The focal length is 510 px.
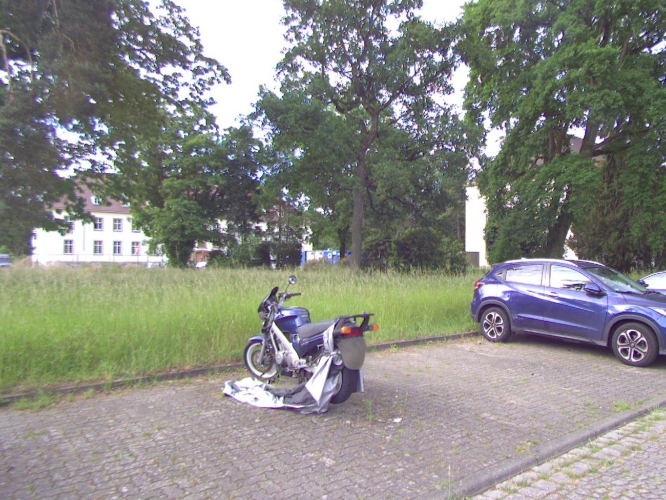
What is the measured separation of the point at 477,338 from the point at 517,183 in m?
22.7

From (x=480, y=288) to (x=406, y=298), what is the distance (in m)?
1.61

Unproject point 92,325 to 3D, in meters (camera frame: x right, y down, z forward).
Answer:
(-3.24, 0.99, 7.25)

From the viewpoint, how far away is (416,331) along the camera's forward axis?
31.0 feet

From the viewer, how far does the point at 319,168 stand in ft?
89.5

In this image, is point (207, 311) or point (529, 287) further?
point (529, 287)

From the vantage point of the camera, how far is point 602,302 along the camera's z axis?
7.83 m

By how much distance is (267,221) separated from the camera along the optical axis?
164 ft

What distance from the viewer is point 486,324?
9.72 meters

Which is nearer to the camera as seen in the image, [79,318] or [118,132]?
[79,318]

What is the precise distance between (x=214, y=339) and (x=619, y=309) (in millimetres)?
6188

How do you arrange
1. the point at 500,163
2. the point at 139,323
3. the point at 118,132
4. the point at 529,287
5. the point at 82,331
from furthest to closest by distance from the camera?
the point at 500,163, the point at 118,132, the point at 529,287, the point at 139,323, the point at 82,331

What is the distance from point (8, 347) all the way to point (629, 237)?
45.9m

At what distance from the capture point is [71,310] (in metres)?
7.94

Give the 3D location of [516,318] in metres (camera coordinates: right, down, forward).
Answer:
(3.40, 1.22, 9.10)

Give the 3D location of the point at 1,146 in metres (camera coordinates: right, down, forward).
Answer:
(-10.65, -3.22, 17.61)

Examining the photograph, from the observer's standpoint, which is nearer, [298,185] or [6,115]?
[6,115]

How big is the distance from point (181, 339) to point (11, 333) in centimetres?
194

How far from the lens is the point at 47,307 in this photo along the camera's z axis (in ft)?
25.0

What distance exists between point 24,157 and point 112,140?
807cm

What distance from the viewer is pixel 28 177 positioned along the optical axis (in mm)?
19178

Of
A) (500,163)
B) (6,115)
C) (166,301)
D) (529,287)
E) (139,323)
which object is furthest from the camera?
(500,163)

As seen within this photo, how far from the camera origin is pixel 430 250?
34346 mm
